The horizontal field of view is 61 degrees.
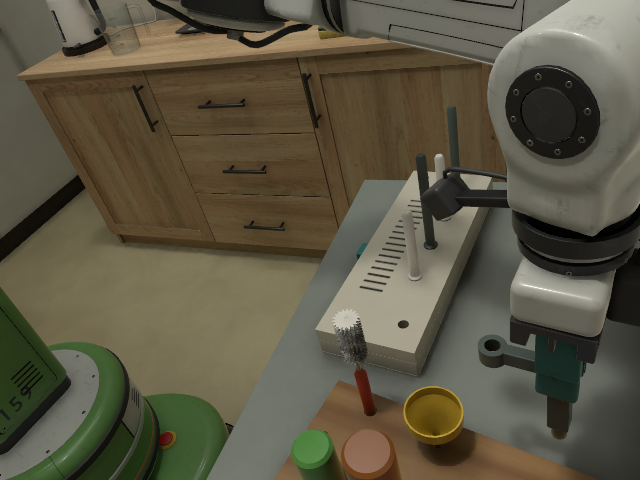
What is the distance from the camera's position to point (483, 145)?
1.50 meters

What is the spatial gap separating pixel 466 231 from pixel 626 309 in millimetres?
386

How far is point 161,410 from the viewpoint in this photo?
4.339ft

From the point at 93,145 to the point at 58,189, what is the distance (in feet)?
3.05

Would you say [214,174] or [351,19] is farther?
[214,174]

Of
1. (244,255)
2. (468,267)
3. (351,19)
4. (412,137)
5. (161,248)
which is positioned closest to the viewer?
(351,19)

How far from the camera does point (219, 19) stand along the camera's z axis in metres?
0.45

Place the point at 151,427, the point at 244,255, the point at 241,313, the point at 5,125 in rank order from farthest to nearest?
1. the point at 5,125
2. the point at 244,255
3. the point at 241,313
4. the point at 151,427

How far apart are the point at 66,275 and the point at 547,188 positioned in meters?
2.42

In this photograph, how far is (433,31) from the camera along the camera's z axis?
368mm

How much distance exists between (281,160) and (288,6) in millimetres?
1367

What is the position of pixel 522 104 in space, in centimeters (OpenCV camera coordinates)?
(9.6, -6.4, 25.5)

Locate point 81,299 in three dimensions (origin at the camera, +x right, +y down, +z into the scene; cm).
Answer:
(-97.3, 24.3, 219.3)

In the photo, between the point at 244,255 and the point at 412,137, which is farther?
the point at 244,255

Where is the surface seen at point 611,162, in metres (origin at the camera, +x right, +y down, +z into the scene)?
(0.130, -0.035, 0.241)

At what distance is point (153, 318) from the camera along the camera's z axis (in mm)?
2003

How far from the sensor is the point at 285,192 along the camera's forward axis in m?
1.87

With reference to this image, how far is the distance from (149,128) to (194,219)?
0.41m

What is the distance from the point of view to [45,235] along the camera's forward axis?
267.6 cm

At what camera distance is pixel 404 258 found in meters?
0.68

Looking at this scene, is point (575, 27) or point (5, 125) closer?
point (575, 27)

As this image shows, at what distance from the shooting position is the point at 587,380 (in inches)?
21.37

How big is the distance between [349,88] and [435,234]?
93.3 cm
